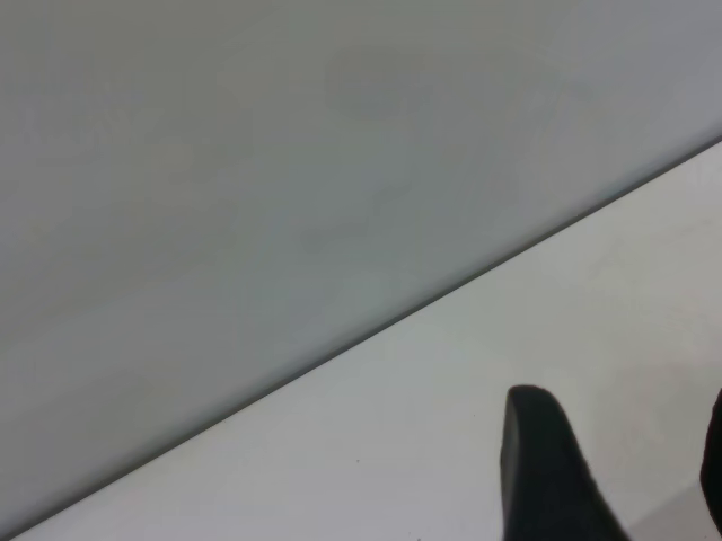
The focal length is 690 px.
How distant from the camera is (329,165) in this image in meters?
0.33

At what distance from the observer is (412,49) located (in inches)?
12.14

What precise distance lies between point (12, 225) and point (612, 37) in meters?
0.33

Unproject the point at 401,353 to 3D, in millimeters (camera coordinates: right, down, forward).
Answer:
(21, 49, 452)

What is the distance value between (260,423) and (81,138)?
8.91 inches

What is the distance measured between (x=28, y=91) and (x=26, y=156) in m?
0.03

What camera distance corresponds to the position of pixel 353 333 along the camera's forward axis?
0.47 metres

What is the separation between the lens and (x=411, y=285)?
1.533 feet

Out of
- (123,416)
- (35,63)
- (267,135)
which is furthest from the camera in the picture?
(123,416)

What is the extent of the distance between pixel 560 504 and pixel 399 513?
0.33 metres

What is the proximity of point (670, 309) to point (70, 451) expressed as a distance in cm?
38.9

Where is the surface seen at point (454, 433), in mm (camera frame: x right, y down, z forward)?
(52, 94, 422)

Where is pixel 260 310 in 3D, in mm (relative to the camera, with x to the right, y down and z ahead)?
(-61, 18, 386)

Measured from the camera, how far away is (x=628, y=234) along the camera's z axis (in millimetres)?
516

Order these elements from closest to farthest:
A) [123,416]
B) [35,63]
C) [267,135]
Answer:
[35,63] → [267,135] → [123,416]

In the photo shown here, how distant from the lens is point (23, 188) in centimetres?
24.7

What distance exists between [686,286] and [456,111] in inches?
9.46

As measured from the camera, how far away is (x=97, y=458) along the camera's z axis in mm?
396

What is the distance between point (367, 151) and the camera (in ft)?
1.11

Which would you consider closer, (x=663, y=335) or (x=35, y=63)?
(x=35, y=63)

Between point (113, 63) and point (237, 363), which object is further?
point (237, 363)

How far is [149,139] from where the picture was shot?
0.860ft
